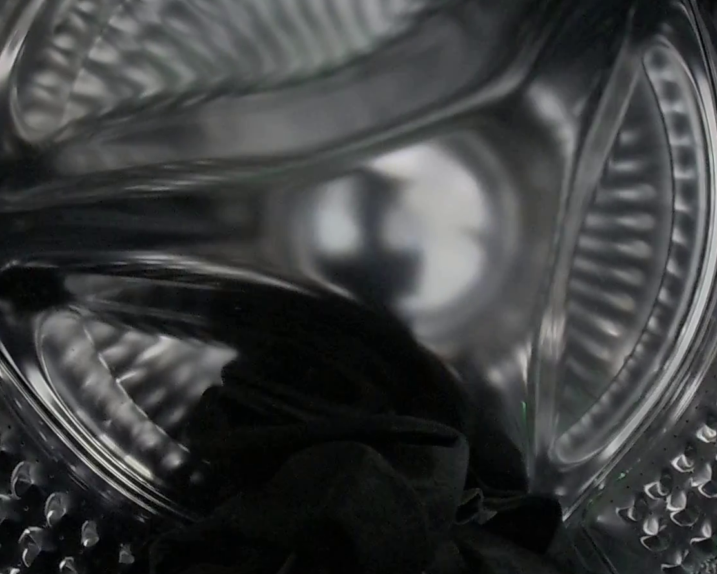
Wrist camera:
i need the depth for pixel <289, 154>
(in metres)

~0.116 m

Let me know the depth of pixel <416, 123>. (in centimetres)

~11.5 cm

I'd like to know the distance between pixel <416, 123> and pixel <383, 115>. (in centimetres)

~1.2 cm

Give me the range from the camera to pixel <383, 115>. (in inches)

~4.4 in

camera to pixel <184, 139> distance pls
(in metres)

~0.115 m

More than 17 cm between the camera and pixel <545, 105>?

no

